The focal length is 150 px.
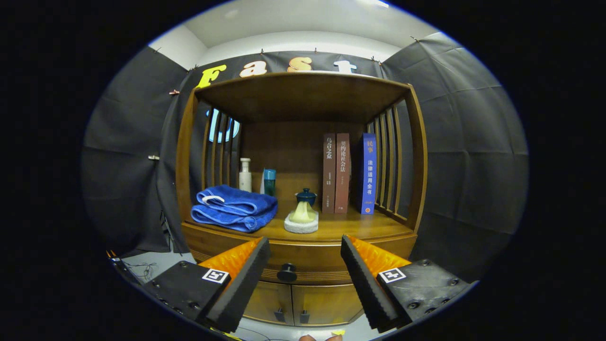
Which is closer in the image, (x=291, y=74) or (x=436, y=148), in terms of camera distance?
(x=291, y=74)

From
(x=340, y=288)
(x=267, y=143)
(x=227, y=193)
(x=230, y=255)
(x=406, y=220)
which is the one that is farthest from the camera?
(x=267, y=143)

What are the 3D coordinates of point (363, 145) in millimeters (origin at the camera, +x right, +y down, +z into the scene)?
(167, -104, 422)

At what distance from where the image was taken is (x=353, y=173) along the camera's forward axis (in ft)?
1.884

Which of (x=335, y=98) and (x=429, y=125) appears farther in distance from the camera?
(x=429, y=125)

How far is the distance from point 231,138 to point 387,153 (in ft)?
1.749

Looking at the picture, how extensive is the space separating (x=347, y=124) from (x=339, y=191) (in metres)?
0.336

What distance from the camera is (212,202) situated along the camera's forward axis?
307 mm

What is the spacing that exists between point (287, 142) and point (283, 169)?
12.6cm

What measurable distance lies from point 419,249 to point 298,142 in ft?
3.194

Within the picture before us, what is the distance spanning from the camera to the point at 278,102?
397 millimetres

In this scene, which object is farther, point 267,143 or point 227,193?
point 267,143

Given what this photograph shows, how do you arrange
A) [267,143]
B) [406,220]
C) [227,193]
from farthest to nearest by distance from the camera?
[267,143], [227,193], [406,220]

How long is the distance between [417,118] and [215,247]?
21.60 inches

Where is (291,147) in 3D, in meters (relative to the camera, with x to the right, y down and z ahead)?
(-0.058, -0.134, 0.606)

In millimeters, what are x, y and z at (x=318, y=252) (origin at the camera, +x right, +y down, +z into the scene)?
(23, 159, 252)

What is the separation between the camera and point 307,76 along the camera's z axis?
0.257 m

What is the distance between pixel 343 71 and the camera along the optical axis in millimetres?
898

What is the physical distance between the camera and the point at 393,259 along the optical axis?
8.2 centimetres

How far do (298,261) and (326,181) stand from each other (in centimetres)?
27.1

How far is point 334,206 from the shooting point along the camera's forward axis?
457 mm

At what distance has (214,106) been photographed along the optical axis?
0.368m

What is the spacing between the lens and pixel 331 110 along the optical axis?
462 millimetres
